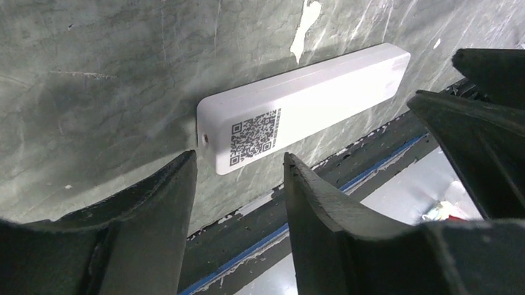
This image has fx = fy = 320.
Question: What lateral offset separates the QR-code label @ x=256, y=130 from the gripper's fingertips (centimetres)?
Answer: right: 0.8 centimeters

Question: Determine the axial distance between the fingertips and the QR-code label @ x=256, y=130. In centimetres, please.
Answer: 1.1 centimeters

